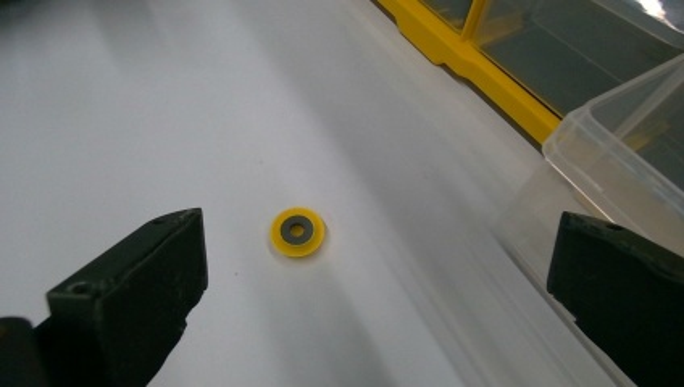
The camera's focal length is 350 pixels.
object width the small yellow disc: 3 centimetres
